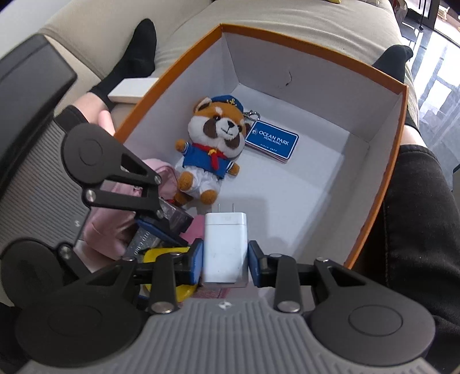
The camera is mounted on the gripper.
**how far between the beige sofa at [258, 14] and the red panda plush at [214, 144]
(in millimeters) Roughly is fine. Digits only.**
428

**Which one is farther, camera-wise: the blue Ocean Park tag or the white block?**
white block

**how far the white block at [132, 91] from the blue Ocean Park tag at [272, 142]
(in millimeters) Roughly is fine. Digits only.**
250

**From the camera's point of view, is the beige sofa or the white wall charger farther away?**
beige sofa

